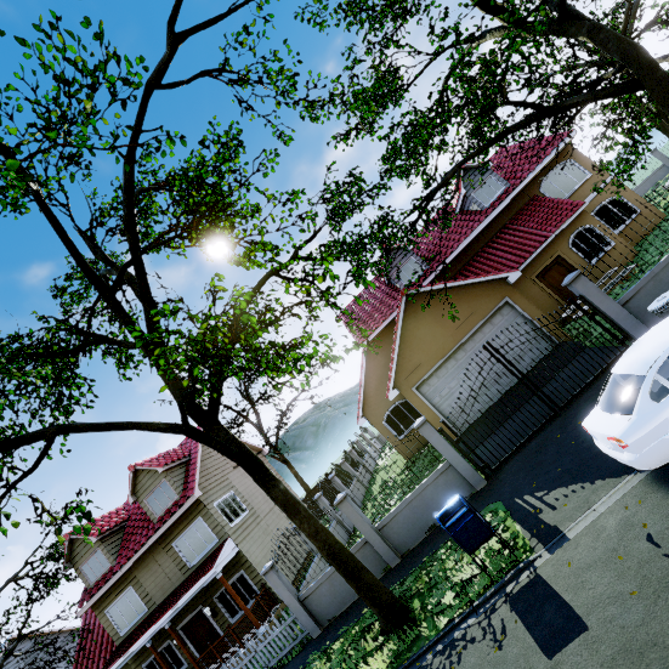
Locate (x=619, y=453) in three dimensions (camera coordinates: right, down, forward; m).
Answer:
(4.62, 1.94, 6.45)

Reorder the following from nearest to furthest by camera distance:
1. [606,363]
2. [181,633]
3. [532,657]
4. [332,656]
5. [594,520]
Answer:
[532,657] → [594,520] → [332,656] → [606,363] → [181,633]

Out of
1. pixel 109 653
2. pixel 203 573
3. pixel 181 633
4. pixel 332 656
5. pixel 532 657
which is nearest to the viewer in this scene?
pixel 532 657

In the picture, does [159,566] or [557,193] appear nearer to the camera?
[159,566]

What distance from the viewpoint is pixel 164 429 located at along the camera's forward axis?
8568 mm

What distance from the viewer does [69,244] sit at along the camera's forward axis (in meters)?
8.37

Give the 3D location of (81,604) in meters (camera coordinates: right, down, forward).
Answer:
(-12.06, 12.85, 17.92)

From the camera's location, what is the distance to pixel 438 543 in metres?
10.3

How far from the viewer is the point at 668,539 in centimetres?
526

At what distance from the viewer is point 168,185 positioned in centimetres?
1138

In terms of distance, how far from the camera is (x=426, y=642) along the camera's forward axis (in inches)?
295

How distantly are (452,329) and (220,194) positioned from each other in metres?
10.3

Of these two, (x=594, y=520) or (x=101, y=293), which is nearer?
(x=594, y=520)

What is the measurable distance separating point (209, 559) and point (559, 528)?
14.8 m

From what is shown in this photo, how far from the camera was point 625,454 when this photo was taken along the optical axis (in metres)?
6.27

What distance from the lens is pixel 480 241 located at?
2158cm

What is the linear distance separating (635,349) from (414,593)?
7150 millimetres

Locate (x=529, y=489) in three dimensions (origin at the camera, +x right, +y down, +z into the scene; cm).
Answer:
(443, 354, 894)

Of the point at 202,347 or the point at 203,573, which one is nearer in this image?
the point at 202,347

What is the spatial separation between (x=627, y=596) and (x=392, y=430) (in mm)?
16892

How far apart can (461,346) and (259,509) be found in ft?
44.3

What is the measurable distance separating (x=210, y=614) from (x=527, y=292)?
20712mm

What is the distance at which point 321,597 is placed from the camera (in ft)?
38.8
